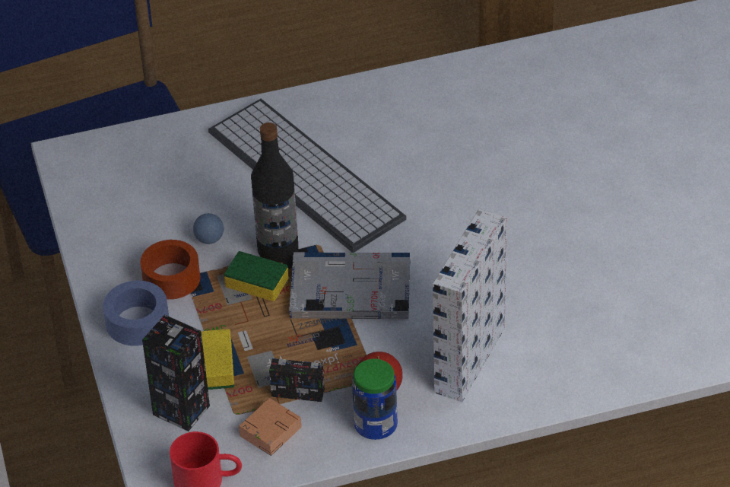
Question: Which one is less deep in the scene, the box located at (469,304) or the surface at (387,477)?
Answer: box located at (469,304)

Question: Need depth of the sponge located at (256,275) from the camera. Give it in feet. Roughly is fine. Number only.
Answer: 14

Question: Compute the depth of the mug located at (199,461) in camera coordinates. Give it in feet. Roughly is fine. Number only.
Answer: 14

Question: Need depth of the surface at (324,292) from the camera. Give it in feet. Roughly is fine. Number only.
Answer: 14

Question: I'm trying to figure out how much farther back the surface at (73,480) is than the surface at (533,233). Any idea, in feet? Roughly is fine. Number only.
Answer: 3

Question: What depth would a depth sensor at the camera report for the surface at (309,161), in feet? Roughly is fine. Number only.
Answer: 15

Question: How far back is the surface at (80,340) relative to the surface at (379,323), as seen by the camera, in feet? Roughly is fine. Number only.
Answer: 4

